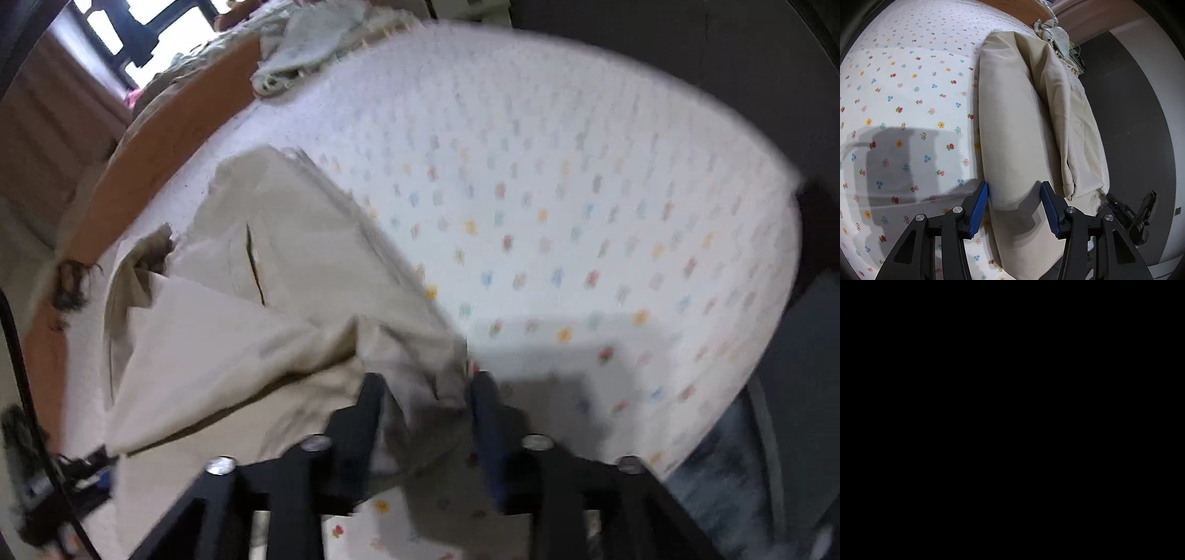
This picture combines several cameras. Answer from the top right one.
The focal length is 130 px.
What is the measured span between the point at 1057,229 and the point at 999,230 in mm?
64

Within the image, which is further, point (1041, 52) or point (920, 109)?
point (1041, 52)

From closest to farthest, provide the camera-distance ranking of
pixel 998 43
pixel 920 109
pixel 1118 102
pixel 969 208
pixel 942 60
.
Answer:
pixel 969 208, pixel 920 109, pixel 942 60, pixel 998 43, pixel 1118 102

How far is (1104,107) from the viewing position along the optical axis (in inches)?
45.11

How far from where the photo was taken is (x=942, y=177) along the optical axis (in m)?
0.10

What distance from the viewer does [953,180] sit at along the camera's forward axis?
0.11m

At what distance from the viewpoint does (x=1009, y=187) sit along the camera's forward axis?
110 mm

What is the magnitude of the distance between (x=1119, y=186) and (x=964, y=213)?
5.290 feet

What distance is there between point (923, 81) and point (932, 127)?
6.0 cm

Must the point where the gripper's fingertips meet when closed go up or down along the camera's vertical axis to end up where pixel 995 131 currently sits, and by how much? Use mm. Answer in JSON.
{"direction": "up", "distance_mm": 51}

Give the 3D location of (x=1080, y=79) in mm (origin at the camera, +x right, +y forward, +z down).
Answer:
(810, 1289, -850)

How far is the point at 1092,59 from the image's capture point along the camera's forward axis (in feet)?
3.67

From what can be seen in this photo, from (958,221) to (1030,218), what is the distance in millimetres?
68

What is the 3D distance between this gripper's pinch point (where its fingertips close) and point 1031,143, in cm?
4.6

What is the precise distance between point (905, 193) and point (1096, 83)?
1697 millimetres

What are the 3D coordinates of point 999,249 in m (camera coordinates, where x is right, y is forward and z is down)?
(-0.014, 0.106, 0.101)

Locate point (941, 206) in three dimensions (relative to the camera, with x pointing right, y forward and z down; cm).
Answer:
(-6.1, 9.4, 4.9)

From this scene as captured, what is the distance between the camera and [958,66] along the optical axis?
0.473ft

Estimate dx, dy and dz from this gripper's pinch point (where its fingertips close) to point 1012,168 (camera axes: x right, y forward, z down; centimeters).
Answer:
(-0.1, -1.7, -1.8)

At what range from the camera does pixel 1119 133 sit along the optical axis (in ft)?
3.50

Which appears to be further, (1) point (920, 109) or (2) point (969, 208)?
(1) point (920, 109)

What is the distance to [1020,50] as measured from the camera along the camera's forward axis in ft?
0.59

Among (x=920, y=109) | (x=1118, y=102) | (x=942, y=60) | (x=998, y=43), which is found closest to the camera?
(x=920, y=109)

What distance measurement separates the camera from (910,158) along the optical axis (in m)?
0.09

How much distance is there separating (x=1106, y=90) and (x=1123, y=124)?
1.340 feet

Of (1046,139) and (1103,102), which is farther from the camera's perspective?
(1103,102)

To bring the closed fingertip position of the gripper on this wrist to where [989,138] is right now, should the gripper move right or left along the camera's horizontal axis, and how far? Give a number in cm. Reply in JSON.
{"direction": "left", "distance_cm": 2.2}
